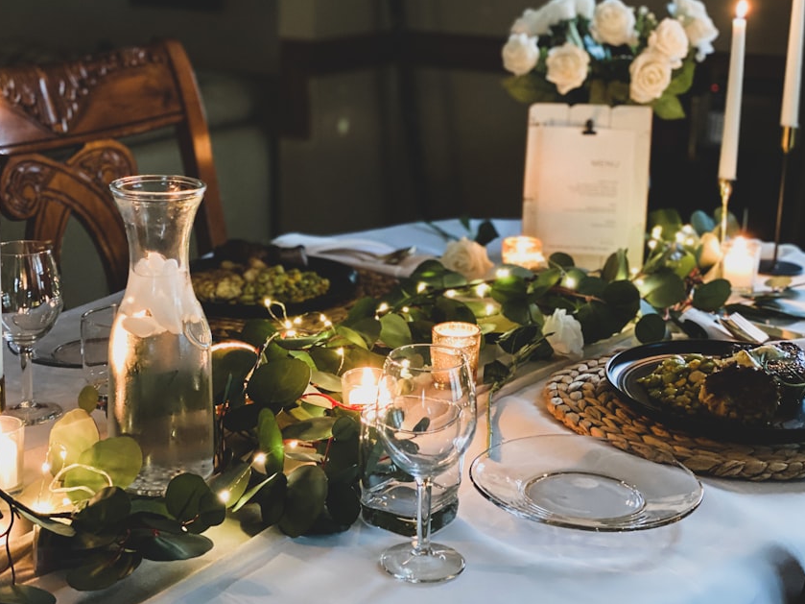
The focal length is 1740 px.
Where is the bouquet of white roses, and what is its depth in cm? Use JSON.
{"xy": [607, 51], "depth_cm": 218.0}
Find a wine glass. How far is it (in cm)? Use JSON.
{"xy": [426, 444], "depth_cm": 132.1}
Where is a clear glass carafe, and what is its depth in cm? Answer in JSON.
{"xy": [160, 336], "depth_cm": 142.3}
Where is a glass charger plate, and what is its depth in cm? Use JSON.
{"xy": [584, 484], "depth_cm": 147.9}
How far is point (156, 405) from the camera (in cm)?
142.1
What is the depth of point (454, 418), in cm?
132.9
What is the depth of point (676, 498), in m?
1.440
